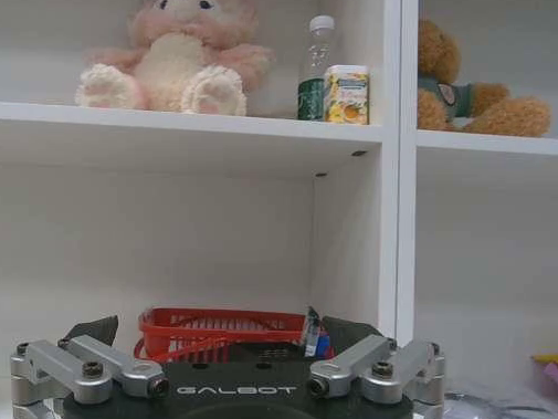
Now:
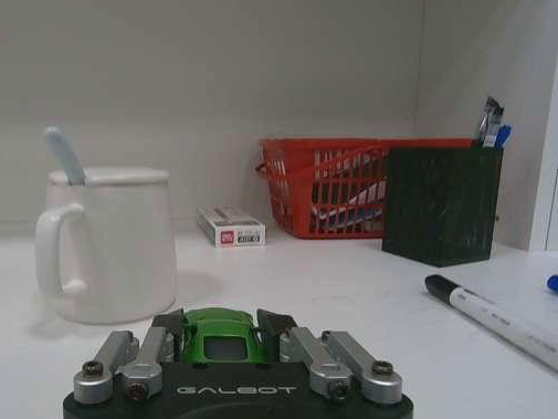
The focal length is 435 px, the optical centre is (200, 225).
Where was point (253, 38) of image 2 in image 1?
[154, 214]
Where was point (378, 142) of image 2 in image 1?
[229, 334]
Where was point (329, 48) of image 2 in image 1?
[226, 226]
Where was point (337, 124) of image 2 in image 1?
[234, 295]
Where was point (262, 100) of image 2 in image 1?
[161, 270]
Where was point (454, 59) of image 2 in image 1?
[330, 246]
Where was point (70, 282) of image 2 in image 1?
out of view
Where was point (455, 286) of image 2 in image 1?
out of view
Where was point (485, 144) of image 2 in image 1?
[308, 352]
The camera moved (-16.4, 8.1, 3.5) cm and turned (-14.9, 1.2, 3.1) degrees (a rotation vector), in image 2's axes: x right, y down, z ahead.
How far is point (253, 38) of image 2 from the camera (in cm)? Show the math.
Same point in image 1: (154, 214)
Lens distortion: small
Corrected for the turn = (154, 214) rotated by (14.9, -1.2, -3.1) degrees = (139, 100)
Parallax in x = 139 - 253 = -114 px
Pixels from centre = 139 - 200 = -61 px
Depth = (focal length · move right - pixels from centre · move ahead) / parallax = (435 · (-16.4) - (-61) · 3.5) / (-114) = (-7134 - (-213.5)) / (-114) = -6920.5 / (-114) = 60.7 cm
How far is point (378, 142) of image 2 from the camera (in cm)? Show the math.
Same point in image 1: (229, 334)
Lens distortion: small
Corrected for the turn = (229, 334) rotated by (14.9, -1.2, -3.1) degrees = (222, 217)
Parallax in x = 222 - 378 = -156 px
Pixels from centre = 222 - 200 = 22 px
Depth = (focal length · move right - pixels from centre · move ahead) / parallax = (435 · (-16.4) - 22 · 3.5) / (-156) = (-7134 - 77) / (-156) = -7211 / (-156) = 46.2 cm
